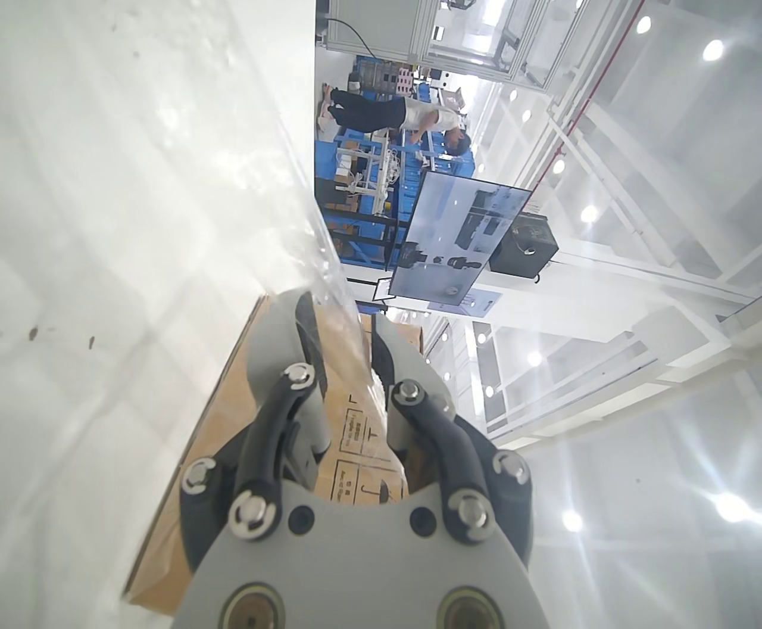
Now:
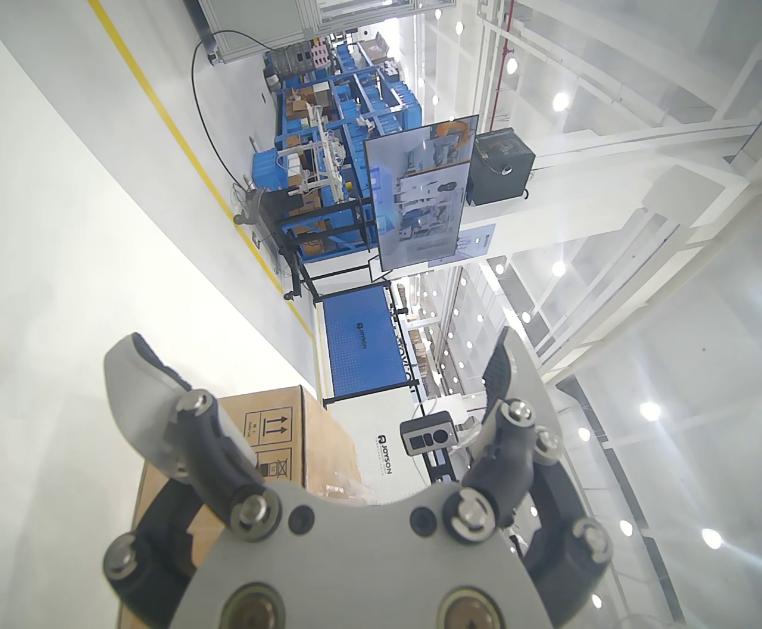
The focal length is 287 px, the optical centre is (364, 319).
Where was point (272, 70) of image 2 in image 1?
[357, 77]
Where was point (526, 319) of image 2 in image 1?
[489, 393]
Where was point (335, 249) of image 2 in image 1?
[351, 256]
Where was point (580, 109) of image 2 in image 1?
[602, 227]
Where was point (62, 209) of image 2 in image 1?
[294, 49]
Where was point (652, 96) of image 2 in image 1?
[672, 241]
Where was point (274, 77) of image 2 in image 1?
[356, 84]
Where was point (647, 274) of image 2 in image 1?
[612, 392]
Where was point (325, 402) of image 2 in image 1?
hidden
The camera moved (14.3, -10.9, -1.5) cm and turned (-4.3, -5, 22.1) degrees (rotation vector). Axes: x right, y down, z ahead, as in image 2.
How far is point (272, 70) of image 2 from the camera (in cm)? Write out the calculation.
Same point in image 1: (357, 77)
Lens distortion: too large to triangulate
Depth ~ 394.6 cm
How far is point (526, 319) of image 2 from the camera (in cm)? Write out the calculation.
Same point in image 1: (489, 393)
Lens distortion: small
Corrected for the turn = (489, 393) rotated by (4.3, 5, -22.1) degrees = (534, 315)
Disparity in x = 534 - 526 = 8 px, too small to triangulate
Depth ~ 524.3 cm
